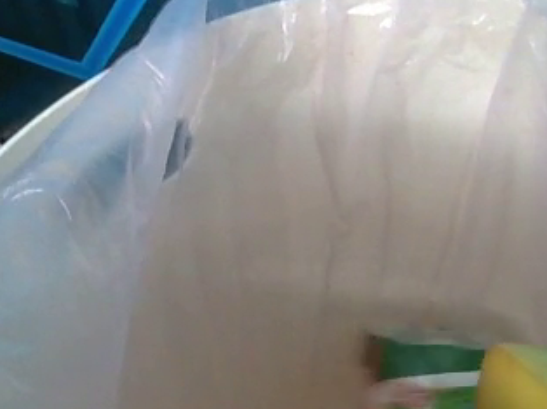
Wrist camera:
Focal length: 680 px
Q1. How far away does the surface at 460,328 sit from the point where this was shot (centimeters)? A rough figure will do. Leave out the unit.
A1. 31

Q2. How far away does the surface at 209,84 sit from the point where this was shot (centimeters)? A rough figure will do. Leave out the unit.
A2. 24

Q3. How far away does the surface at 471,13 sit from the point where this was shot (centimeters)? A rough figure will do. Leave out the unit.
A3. 23

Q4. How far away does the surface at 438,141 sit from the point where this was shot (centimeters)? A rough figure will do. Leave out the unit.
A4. 26

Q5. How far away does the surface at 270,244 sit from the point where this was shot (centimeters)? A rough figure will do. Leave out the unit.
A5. 28

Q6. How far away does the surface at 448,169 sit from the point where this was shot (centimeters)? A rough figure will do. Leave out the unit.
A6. 26

